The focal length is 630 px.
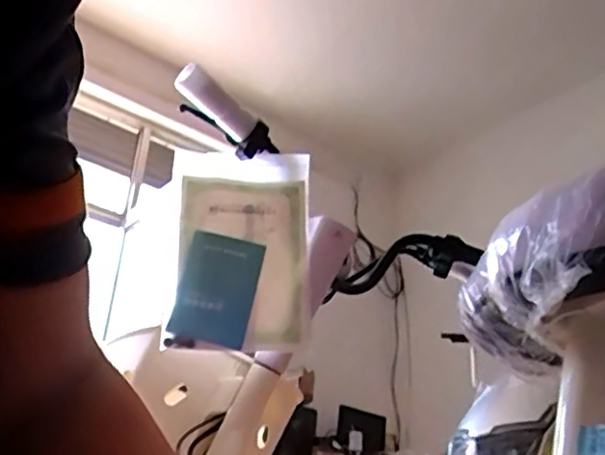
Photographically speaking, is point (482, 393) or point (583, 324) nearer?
point (583, 324)

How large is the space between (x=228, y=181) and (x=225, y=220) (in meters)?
0.07

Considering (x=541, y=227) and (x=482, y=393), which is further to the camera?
(x=482, y=393)

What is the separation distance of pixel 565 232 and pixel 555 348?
0.512ft

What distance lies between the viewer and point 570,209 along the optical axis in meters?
0.51

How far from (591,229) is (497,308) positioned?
0.390 feet

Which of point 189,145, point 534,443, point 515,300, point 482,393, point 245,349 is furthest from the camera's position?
point 482,393

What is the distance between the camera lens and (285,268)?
1027 millimetres

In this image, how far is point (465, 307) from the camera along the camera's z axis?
24.63 inches

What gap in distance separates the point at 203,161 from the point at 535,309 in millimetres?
675

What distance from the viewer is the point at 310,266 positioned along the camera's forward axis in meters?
1.06

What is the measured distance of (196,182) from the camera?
1.06 m

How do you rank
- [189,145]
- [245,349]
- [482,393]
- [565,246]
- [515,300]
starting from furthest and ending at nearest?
[482,393], [189,145], [245,349], [515,300], [565,246]

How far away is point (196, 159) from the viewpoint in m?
1.07

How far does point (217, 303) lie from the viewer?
98.6cm

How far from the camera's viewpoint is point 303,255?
1.04m

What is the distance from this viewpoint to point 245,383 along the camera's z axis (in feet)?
3.34

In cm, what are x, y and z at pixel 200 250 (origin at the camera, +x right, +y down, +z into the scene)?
(-16.4, 3.6, 102.0)

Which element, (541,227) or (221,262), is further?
(221,262)

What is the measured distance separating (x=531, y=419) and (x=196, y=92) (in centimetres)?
138.3

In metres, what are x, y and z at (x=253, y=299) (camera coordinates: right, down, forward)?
(-0.076, 0.112, 0.993)

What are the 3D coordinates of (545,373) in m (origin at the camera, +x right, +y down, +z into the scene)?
(0.240, 0.144, 0.624)

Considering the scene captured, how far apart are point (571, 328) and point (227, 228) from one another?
58.8 cm
